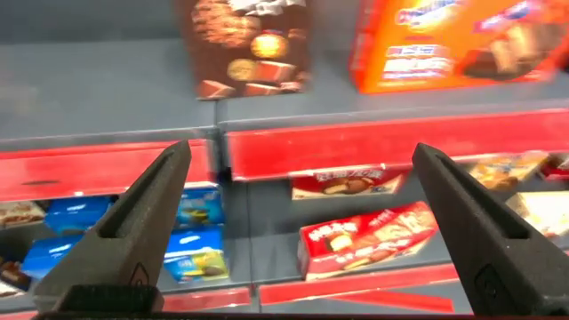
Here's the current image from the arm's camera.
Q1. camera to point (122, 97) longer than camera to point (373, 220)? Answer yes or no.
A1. No.

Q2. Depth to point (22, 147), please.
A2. Around 217 mm.

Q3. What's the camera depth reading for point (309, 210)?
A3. Around 636 mm.

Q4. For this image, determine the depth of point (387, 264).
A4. Around 575 mm.

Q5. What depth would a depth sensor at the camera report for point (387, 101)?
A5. Around 240 mm.

